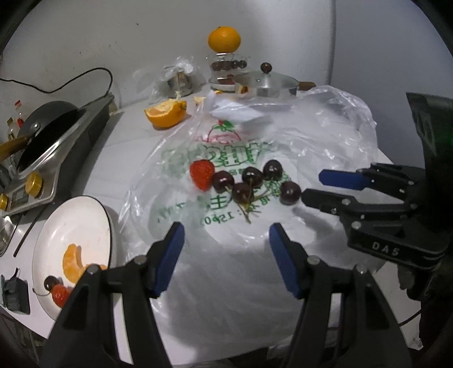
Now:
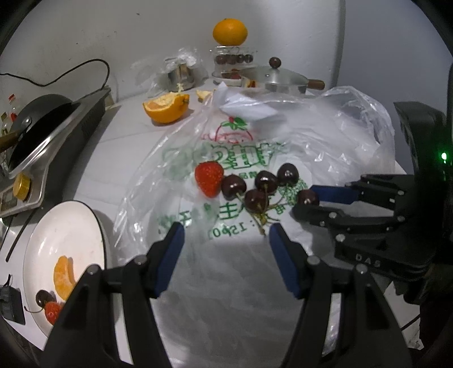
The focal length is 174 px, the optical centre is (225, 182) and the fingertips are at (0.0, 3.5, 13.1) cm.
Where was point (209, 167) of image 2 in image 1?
[201, 164]
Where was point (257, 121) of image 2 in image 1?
[244, 123]
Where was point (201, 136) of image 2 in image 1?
[194, 138]
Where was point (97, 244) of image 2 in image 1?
[104, 232]
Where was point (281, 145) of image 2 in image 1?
[267, 144]
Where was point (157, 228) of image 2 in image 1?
[157, 217]
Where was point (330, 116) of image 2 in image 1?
[312, 115]
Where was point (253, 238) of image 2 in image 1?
[240, 225]
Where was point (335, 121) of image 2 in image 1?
[317, 119]
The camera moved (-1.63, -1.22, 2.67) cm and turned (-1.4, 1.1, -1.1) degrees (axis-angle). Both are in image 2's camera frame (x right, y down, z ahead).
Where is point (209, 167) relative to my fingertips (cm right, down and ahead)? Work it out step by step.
Same point in image 1: (201, 164)
Lens distortion: too large to triangulate
Depth by eye ≈ 19.2 cm
Right of the camera = (x − centre x) × depth ÷ focal length = (209 − 225) × 19.2 ÷ 174 = -1.8 cm
Down from the camera = (y − centre y) × depth ÷ focal length = (167 − 182) × 19.2 ÷ 174 = -1.7 cm
From the fingertips = (right, down, depth) − fingertips = (-1.8, -1.7, 19.2) − (0.0, 3.5, 13.1) = (-1.8, -5.2, 6.1) cm
Between the fingers? no
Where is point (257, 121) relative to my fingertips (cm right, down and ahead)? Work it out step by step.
Same point in image 1: (244, 123)
Lens distortion: too large to triangulate
Depth by eye ≈ 20.2 cm
Right of the camera ≈ 4.0 cm
Down from the camera ≈ -7.6 cm
From the fingertips = (right, down, depth) − fingertips = (4.0, -7.6, 20.2) − (0.0, 3.5, 13.1) = (4.0, -11.1, 7.1) cm
Between the fingers? no
